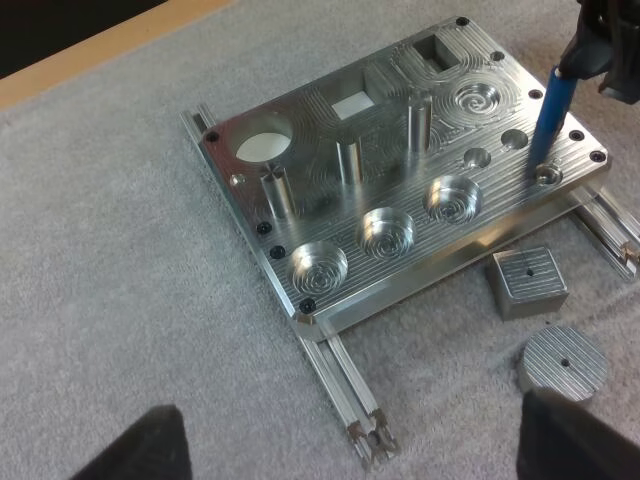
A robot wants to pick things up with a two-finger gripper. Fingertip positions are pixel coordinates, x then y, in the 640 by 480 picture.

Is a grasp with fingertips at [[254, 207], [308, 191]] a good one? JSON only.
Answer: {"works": true}

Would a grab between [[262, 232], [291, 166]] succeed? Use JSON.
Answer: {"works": true}

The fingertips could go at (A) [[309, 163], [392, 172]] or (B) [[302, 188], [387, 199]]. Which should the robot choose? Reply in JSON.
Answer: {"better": "A", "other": "misses"}

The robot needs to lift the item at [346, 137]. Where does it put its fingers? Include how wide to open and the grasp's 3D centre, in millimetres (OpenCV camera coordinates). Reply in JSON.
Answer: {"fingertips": [[324, 169], [376, 162]], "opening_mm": 36, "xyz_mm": [12, -59, 420]}

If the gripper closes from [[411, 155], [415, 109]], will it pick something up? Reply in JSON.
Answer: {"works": true}

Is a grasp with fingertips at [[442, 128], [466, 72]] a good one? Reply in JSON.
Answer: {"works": false, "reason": "finger_hits_object"}

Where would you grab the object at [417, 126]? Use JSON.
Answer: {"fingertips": [[384, 130], [453, 134]]}

